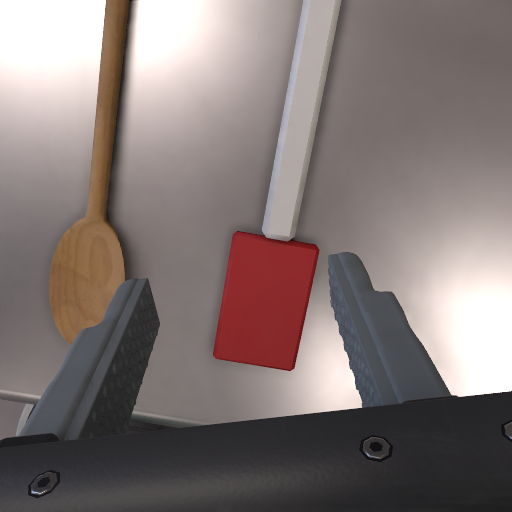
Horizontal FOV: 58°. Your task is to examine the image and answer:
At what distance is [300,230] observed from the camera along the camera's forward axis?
11.21 inches

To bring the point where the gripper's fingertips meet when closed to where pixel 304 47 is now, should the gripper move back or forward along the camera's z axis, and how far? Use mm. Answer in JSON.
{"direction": "forward", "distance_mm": 86}

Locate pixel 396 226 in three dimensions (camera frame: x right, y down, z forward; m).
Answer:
(0.087, -0.018, 0.284)

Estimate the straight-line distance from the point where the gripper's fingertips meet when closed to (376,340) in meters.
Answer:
0.06

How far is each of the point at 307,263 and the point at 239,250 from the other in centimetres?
4.2

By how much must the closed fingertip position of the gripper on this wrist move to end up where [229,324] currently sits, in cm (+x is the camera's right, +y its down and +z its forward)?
(-1.1, 3.1, 12.6)

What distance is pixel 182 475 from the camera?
68 millimetres

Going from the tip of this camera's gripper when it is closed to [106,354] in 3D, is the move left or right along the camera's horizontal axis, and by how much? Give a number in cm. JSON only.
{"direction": "left", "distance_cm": 3.4}

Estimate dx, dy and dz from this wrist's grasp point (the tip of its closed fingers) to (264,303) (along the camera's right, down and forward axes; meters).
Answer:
(0.011, 0.017, 0.123)

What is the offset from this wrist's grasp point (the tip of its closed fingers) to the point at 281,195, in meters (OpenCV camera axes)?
(0.020, -0.047, 0.104)

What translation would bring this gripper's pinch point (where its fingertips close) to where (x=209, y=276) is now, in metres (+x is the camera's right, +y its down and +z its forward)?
(-0.024, 0.001, 0.128)

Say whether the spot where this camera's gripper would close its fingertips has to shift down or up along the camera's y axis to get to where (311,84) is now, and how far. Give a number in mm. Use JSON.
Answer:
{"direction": "up", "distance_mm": 107}

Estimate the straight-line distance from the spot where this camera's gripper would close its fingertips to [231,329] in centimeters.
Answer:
13.2

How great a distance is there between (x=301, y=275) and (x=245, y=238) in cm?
4.1

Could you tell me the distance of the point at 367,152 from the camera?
0.899 ft

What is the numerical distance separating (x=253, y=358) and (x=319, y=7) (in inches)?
8.18

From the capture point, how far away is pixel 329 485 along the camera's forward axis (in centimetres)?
6.3

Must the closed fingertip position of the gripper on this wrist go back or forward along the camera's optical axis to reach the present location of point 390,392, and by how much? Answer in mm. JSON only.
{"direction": "back", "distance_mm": 69}

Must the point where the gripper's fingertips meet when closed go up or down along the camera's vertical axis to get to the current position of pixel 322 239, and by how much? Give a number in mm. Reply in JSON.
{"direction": "up", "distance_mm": 22}

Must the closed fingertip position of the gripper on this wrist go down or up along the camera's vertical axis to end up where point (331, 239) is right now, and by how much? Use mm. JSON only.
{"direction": "up", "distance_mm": 22}
